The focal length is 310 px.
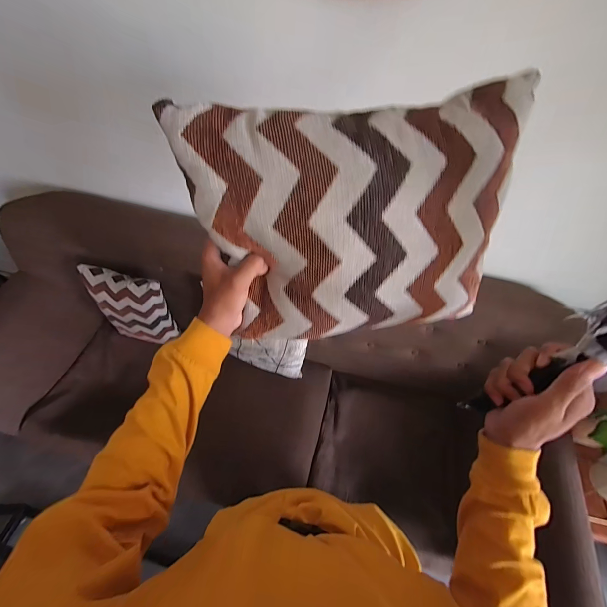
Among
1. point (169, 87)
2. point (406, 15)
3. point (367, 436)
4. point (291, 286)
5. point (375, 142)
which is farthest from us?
point (367, 436)

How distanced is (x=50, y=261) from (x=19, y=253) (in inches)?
3.33

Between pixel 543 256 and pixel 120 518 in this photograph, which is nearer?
pixel 120 518

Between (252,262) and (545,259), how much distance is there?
97.4cm

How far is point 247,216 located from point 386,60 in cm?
65.9

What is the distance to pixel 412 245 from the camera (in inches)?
11.89

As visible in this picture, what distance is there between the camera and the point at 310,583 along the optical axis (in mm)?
286

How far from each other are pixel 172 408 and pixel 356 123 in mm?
344

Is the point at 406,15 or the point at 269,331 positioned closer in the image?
the point at 269,331

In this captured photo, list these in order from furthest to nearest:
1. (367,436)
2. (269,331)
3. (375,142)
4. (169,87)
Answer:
(367,436), (169,87), (269,331), (375,142)

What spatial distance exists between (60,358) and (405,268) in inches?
53.61

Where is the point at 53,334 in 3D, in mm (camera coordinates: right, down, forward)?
(-934, 116, 1145)

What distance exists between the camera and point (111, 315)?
109.4cm

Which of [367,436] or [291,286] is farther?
[367,436]

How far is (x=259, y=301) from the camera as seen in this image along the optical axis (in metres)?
0.368

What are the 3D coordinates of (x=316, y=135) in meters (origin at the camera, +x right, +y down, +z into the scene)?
(0.011, -0.146, 0.267)

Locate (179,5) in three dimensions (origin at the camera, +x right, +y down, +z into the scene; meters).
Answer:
(-0.264, -0.631, 0.649)

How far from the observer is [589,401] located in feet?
0.924

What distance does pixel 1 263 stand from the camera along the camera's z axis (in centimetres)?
145.3

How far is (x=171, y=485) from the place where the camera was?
352 millimetres

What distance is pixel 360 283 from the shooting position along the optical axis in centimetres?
32.1

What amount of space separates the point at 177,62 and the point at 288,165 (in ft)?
2.352

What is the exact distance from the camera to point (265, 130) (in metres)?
0.264
